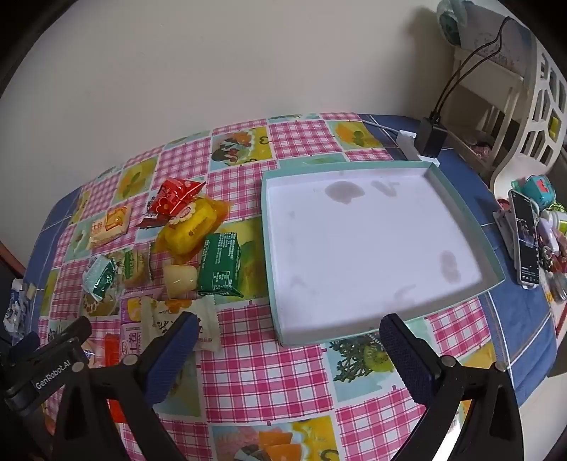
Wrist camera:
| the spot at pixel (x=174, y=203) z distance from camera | 10 inches |
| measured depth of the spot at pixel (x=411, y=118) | 18 inches |
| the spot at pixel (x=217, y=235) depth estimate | 10 inches |
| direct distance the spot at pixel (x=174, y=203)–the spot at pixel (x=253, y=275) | 5 inches |
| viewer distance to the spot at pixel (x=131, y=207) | 13 inches |
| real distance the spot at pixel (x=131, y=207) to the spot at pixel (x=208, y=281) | 11 inches |
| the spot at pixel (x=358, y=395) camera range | 6 inches |
